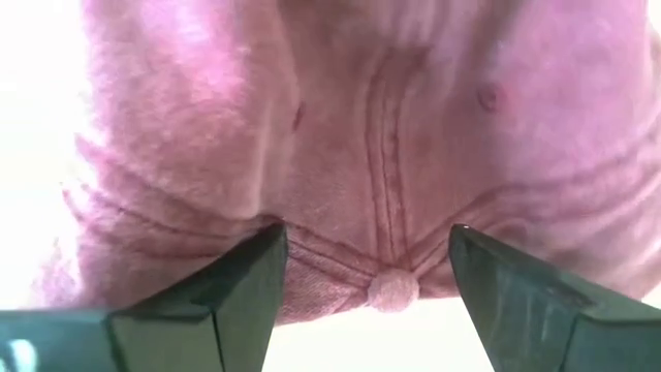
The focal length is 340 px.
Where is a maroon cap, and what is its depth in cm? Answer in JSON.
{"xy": [360, 123], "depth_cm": 11.4}
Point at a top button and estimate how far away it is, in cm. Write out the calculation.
Position in the image: (392, 289)
Endpoints: (392, 269), (392, 311)
Apparent span = 311 − 269 = 42 px
Physical span ≈ 1.5 cm
Distance = focal length × physical span ÷ apparent span = 340 × 1.5 ÷ 42 = 12.1 cm
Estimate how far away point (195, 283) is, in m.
0.07
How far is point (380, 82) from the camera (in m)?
0.11
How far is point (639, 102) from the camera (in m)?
0.13
